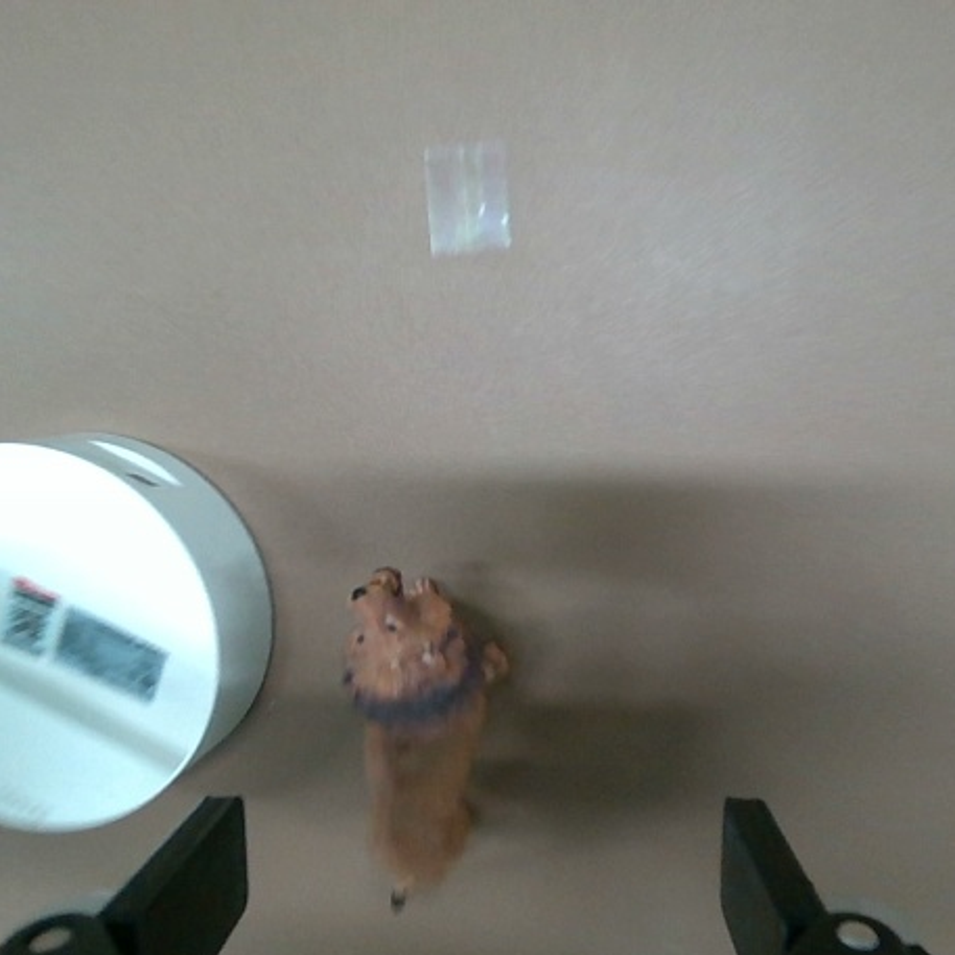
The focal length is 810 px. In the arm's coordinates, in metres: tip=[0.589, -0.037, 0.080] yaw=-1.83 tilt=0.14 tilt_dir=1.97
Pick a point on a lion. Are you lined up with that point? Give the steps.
Lion: pixel (421, 719)
Going straight down, the gripper lands at: (539, 653)
Offset right in the picture: about -0.020 m
Offset up in the picture: about 0.007 m (measured in the arm's xy plane; from this camera angle, the point appears below the landing spot)
Picture right, in the arm's axes = (cos(yaw), sin(yaw)) = (cos(-1.83), sin(-1.83)) = (-0.256, -0.967)
Picture up, in the arm's axes = (-sin(yaw), cos(yaw)) = (0.967, -0.256)
Move = offset right * picture right + offset up * picture up = -0.020 * (-0.256, -0.967) + 0.007 * (0.967, -0.256) = (0.012, 0.018) m
Target = tip + move = (0.589, -0.037) + (0.012, 0.018) = (0.601, -0.019) m
Length of the move = sqrt(0.012^2 + 0.018^2) = 0.022 m
Lined up (within 0.02 m)? 0.022 >= 0.02, so no
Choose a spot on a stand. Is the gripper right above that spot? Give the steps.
Stand: pixel (53, 627)
Going straight down, the gripper lands at: (539, 653)
Offset right in the picture: about -0.145 m
Offset up in the picture: about 0.014 m
Picture right, in the arm's axes = (cos(yaw), sin(yaw)) = (cos(-1.83), sin(-1.83)) = (-0.256, -0.967)
Picture up, in the arm's axes = (-sin(yaw), cos(yaw)) = (0.967, -0.256)
Move = offset right * picture right + offset up * picture up = -0.145 * (-0.256, -0.967) + 0.014 * (0.967, -0.256) = (0.051, 0.137) m
Target = tip + move = (0.589, -0.037) + (0.051, 0.137) = (0.640, 0.100) m
Length of the move = sqrt(0.051^2 + 0.137^2) = 0.146 m
Lined up (within 0.02 m)? 0.146 >= 0.02, so no
